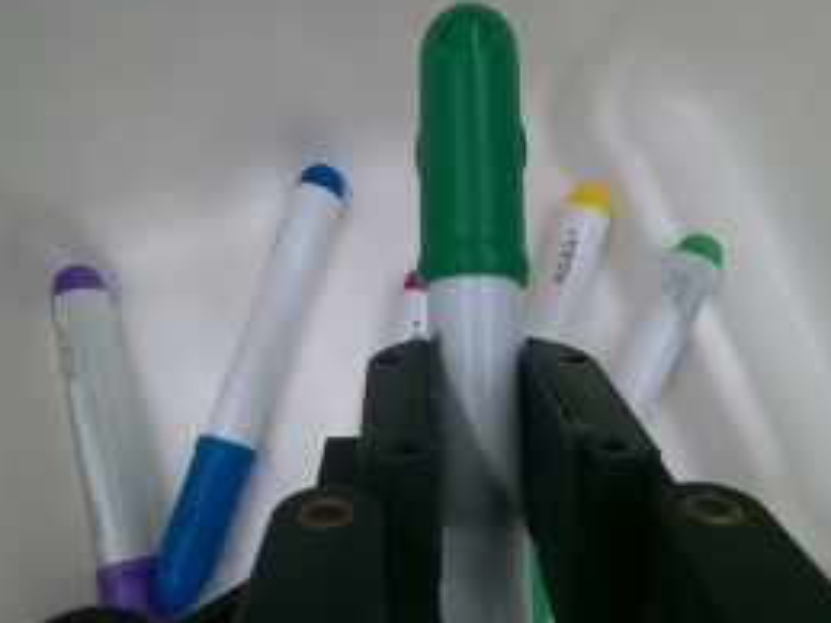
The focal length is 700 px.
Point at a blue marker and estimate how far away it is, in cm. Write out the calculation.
Pixel: (226, 447)
Endpoints: (167, 612), (328, 168)
Apparent size = √((328 - 167)² + (612 - 168)²) = 472 px
Actual size ≈ 13.4 cm
Depth = focal length × actual size / apparent size = 700 × 13.4 / 472 = 19.9 cm
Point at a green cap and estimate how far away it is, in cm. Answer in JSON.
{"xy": [470, 139], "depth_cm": 10.3}
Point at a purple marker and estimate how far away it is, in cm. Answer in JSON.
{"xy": [85, 322], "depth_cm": 20.3}
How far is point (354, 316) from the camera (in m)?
0.217
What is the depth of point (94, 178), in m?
0.192
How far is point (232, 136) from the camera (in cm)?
19.6
